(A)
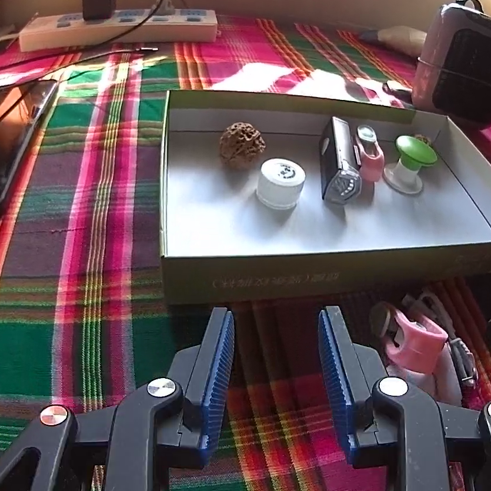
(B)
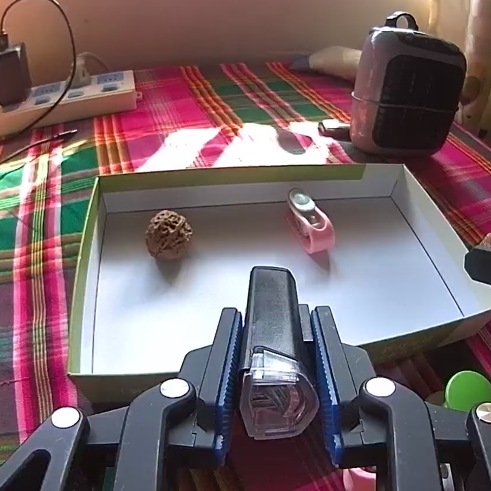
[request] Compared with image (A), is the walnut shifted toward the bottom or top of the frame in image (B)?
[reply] bottom
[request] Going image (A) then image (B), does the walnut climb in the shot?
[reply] no
